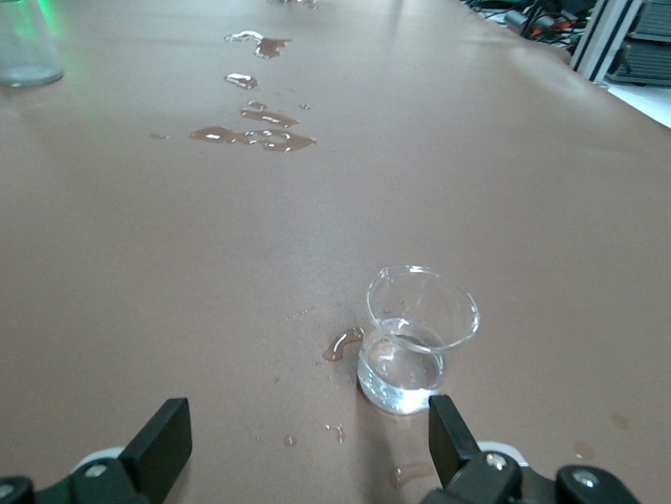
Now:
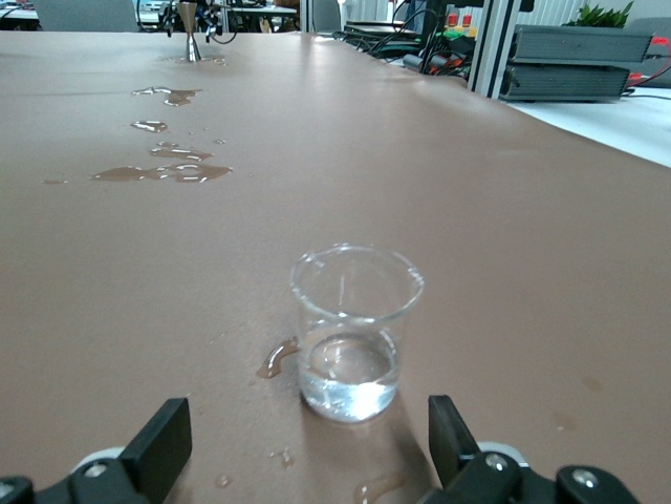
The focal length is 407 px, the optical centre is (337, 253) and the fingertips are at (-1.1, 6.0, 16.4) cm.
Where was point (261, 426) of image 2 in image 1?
[322, 402]
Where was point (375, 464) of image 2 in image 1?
[411, 452]
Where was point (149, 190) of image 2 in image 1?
[239, 155]
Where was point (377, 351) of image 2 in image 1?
[427, 357]
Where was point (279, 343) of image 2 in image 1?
[343, 331]
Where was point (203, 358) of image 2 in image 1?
[280, 333]
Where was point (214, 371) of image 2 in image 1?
[287, 347]
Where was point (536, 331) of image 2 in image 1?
[577, 359]
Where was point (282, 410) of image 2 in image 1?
[340, 391]
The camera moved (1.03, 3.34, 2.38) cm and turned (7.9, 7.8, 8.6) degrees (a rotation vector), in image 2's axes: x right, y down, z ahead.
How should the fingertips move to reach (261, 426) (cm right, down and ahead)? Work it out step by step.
In image 1: (322, 402)
Lens distortion: small
Without the rotation = (322, 402) rotated by (-7.9, -7.8, -8.6) degrees = (292, 476)
Parallax in y = 476 - 426 = 50 px
Pixels from centre = 476 - 253 = 223 px
Depth = (focal length * move down - pixels from centre * move ahead) / parallax = (407 * 3.34 - 223 * 2.38) / 50 = (1359.38 - 530.74) / 50 = 828.64 / 50 = 16.6 cm
Right of the camera = (x - centre x) * depth / focal length = (261 - 337) * 16.6 / 407 = -3.1 cm
Down from the camera = (y - centre y) * depth / focal length = (426 - 253) * 16.6 / 407 = 7.1 cm
Offset = (right, down, depth) - fingertips = (-3.1, 7.1, 16.6) - (-1.1, 6.0, 16.4) = (-2.0, 1.1, 0.2) cm
Between the fingers? maybe
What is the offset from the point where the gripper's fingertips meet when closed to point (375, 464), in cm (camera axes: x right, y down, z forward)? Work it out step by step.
In image 1: (411, 452)
Lens distortion: small
Without the rotation = (411, 452) rotated by (-7.9, -7.8, -8.6) degrees = (393, 511)
Parallax in y = 511 - 464 = 47 px
Pixels from centre = 511 - 253 = 258 px
Depth = (focal length * move down - pixels from centre * move ahead) / parallax = (407 * 3.34 - 258 * 2.38) / 47 = (1359.38 - 614.04) / 47 = 745.34 / 47 = 15.9 cm
Right of the camera = (x - centre x) * depth / focal length = (375 - 337) * 15.9 / 407 = 1.5 cm
Down from the camera = (y - centre y) * depth / focal length = (464 - 253) * 15.9 / 407 = 8.2 cm
Offset = (right, down, depth) - fingertips = (1.5, 8.2, 15.9) - (-1.1, 6.0, 16.4) = (2.6, 2.2, -0.5) cm
Between the fingers? no
